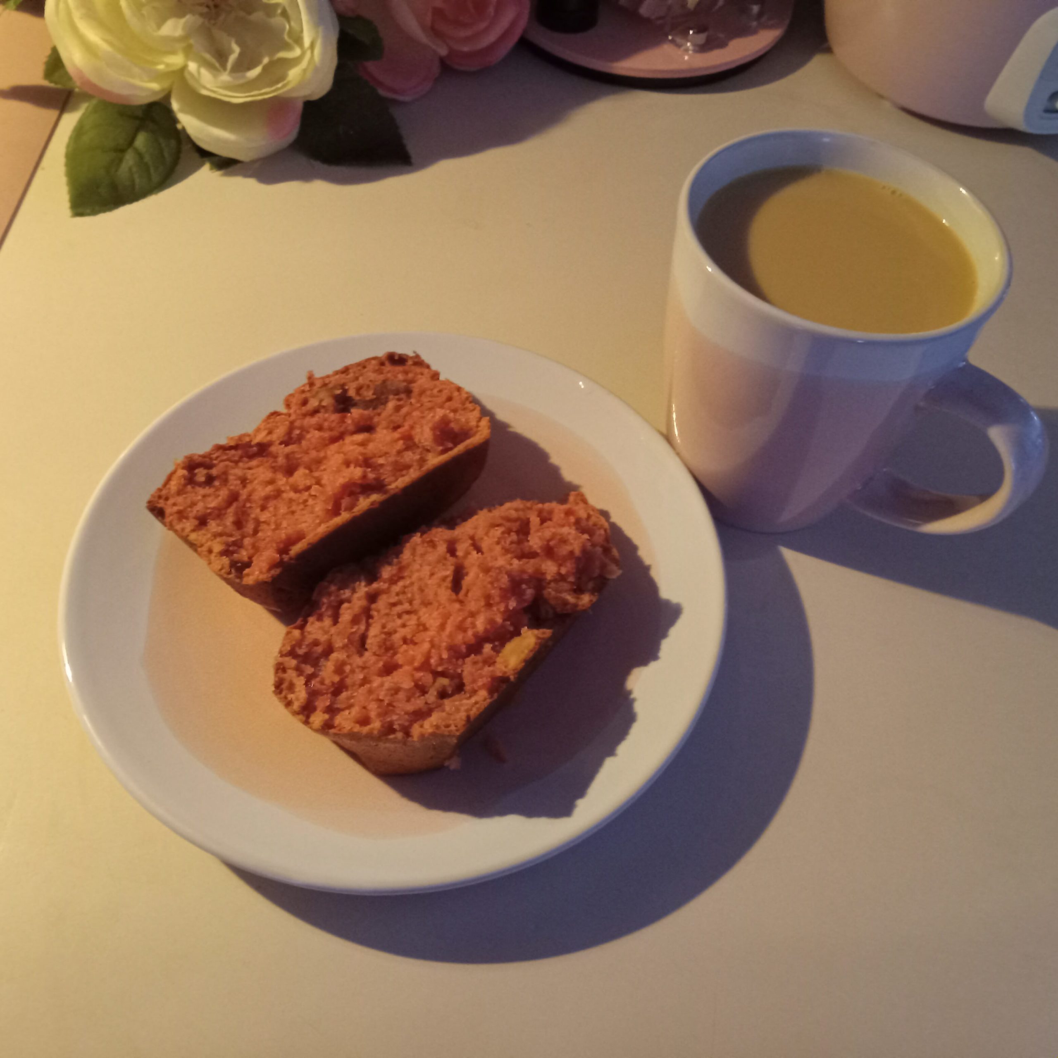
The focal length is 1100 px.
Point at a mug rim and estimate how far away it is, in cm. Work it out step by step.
Position in the image: (828, 328)
Edge pixels: (679, 198), (1006, 290)
Span in the image = √((1006 − 679)² + (290 − 198)²) = 340 px
Physical span ≈ 8.6 cm
Distance from the camera = focal length × physical span ÷ span in the image = 1100 × 8.6 ÷ 340 = 27.8 cm
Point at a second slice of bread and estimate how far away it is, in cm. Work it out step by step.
Position in the image: (440, 628)
Edge pixels: (304, 720), (605, 520)
Span in the image = √((605 − 304)² + (720 − 520)²) = 361 px
Physical span ≈ 10.0 cm
Distance from the camera = focal length × physical span ÷ span in the image = 1100 × 10.0 ÷ 361 = 30.5 cm
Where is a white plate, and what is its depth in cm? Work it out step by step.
Position in the image: (308, 788)
Edge pixels: (75, 704), (720, 592)
Span in the image = √((720 − 75)² + (704 − 592)²) = 655 px
Physical span ≈ 18.2 cm
Distance from the camera = focal length × physical span ÷ span in the image = 1100 × 18.2 ÷ 655 = 30.6 cm
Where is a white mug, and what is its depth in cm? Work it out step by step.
Position in the image: (833, 380)
Edge pixels: (693, 174), (950, 532)
Span in the image = √((950 − 693)² + (532 − 174)²) = 441 px
Physical span ≈ 12.2 cm
Distance from the camera = focal length × physical span ÷ span in the image = 1100 × 12.2 ÷ 441 = 30.4 cm
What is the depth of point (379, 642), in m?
0.31
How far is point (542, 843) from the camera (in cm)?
27.5
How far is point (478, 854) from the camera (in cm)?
27.5
